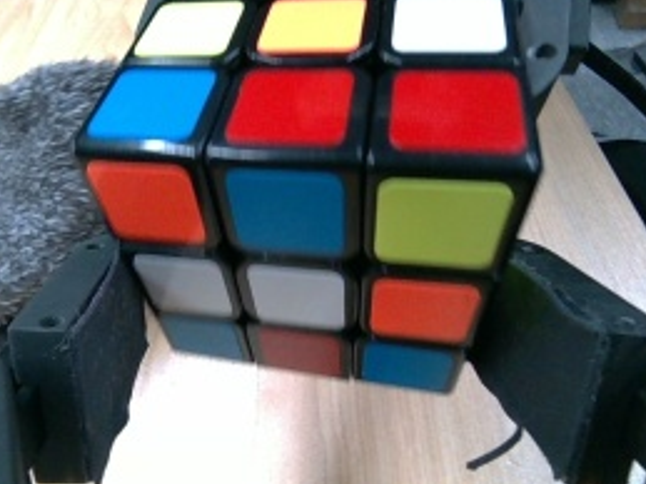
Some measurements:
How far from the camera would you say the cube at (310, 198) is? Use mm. 68 mm.
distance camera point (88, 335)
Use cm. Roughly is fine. 7 cm.
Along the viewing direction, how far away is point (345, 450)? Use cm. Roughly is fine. 16 cm.
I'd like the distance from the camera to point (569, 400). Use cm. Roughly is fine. 8 cm.
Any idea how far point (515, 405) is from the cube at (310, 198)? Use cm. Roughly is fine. 5 cm.
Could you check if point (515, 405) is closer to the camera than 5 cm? No.
